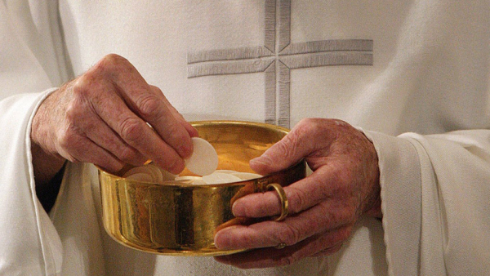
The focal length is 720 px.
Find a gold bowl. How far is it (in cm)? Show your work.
Position in the image: (192, 202)
Endpoints: (112, 237), (287, 132)
Size in pixels = √((287 - 112)² + (237 - 132)²) = 204 px
Physical size ≈ 16.0 cm
Distance = focal length · physical size / size in pixels = 720 · 16.0 / 204 = 56.5 cm
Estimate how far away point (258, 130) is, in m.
0.698
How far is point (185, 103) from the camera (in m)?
0.828
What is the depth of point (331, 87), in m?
0.805
